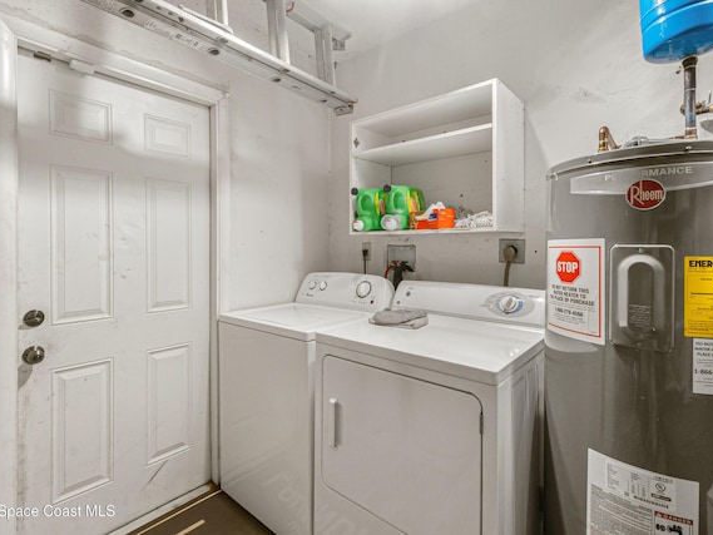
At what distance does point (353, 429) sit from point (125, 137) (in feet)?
5.34

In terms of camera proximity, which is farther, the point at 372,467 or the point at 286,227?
the point at 286,227

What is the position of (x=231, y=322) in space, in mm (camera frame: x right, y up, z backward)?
(-655, -288, -1847)

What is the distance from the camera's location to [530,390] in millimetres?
1229

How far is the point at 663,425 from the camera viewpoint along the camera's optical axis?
0.86 metres

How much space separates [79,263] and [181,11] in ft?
3.60

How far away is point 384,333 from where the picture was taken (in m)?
1.43

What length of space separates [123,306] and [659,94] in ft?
8.08

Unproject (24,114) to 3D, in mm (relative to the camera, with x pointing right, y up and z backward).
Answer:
(-1284, 590, -1349)

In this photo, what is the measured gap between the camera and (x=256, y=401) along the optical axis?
5.57 ft

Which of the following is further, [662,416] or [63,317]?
[63,317]

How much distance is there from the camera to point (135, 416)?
1678 millimetres

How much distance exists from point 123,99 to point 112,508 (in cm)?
187

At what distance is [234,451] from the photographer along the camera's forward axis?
1.83 meters

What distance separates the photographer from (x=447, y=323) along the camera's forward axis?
160 cm

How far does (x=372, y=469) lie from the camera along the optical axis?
1.26 m

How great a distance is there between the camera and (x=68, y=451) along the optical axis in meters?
1.48

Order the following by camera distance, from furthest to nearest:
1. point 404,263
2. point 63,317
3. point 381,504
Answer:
point 404,263 > point 63,317 > point 381,504

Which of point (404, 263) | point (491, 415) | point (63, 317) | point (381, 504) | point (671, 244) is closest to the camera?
point (671, 244)

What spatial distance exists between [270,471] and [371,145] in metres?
1.79

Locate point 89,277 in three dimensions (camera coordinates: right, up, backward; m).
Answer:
(-1.17, -0.04, -1.54)

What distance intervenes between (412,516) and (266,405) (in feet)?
2.60

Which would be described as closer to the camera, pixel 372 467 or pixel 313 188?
pixel 372 467
